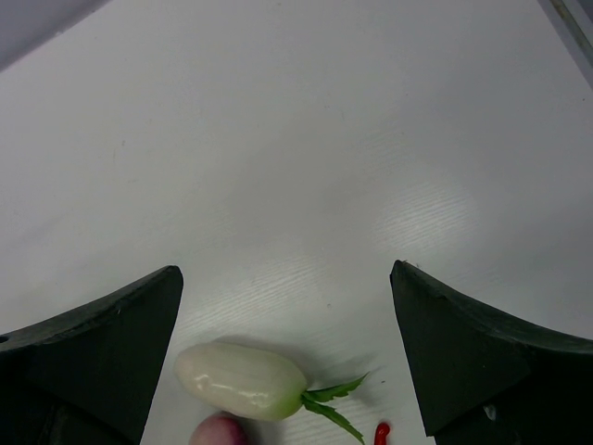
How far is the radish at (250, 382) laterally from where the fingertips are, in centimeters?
left: 3.5

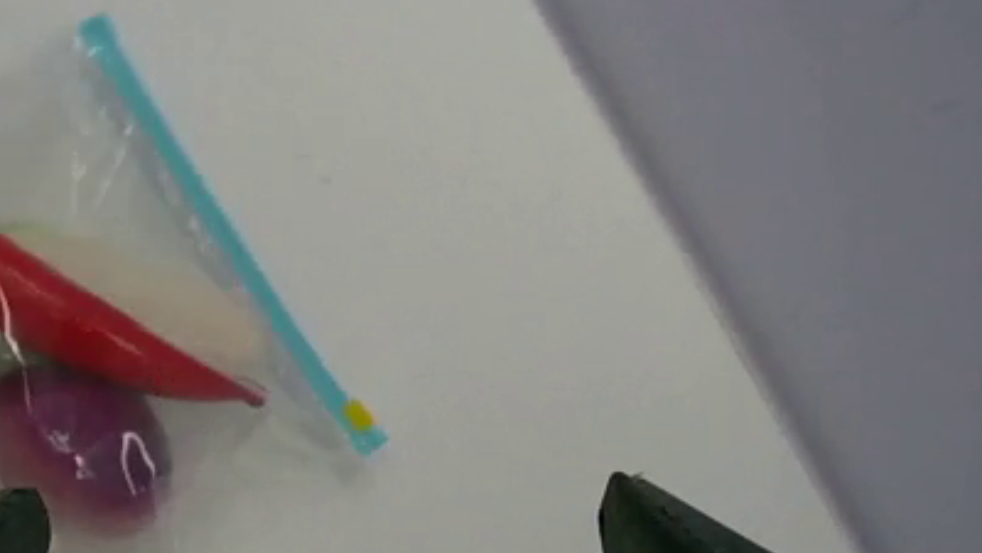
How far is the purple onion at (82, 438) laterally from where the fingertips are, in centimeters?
left: 10.3

